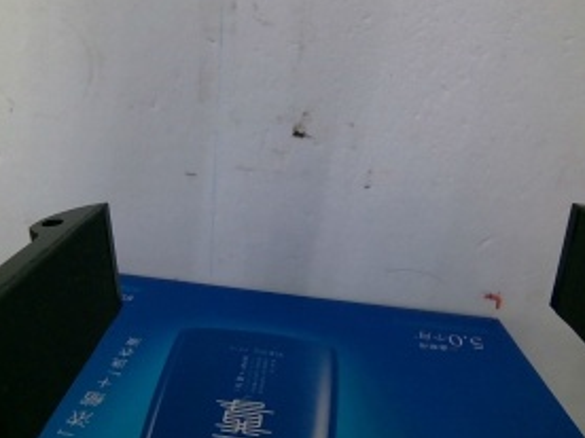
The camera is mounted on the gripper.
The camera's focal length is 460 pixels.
the box @ (x=291, y=377) depth from viewpoint: 7.0 inches
the surface at (x=437, y=34) depth from viewpoint: 8.1 inches
the surface at (x=151, y=153) depth from viewpoint: 8.9 inches
the surface at (x=136, y=424) depth from viewpoint: 5.8 inches
